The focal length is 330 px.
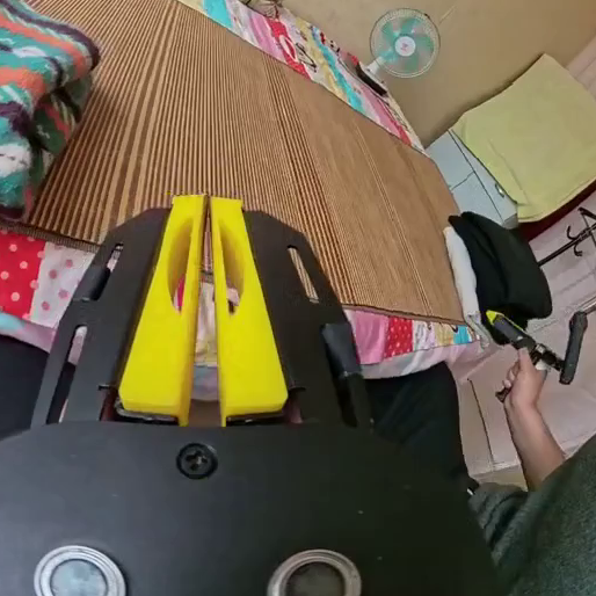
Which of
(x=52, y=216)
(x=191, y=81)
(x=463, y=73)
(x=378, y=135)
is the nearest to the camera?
(x=52, y=216)

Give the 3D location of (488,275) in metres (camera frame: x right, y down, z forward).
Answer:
(0.657, -0.039, 1.057)

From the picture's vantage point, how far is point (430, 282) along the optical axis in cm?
98.4

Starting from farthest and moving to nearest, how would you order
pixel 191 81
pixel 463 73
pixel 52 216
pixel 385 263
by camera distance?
pixel 463 73 > pixel 385 263 > pixel 191 81 > pixel 52 216

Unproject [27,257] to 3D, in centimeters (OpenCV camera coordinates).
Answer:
(-28.5, -2.6, 26.7)

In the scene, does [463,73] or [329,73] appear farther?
[463,73]

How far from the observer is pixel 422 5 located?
1482 millimetres

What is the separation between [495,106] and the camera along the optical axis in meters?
2.18

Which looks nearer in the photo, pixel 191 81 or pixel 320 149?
pixel 191 81

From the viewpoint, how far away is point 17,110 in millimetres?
204

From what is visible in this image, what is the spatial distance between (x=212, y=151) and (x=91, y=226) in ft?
1.03

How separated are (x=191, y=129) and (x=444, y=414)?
84.8 centimetres

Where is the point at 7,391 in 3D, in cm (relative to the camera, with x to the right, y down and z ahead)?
(-29.2, 12.5, 25.6)

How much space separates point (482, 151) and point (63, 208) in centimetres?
280.1

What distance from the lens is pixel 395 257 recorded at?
2.902ft

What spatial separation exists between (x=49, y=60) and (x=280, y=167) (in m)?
0.53

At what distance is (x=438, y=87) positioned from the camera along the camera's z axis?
211.6 cm

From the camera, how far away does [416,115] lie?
2347 millimetres

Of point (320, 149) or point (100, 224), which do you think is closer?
point (100, 224)

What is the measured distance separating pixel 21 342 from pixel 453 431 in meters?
0.84

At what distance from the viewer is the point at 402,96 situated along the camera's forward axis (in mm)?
2157

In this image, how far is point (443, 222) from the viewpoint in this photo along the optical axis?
4.271 feet

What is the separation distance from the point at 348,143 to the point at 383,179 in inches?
6.80
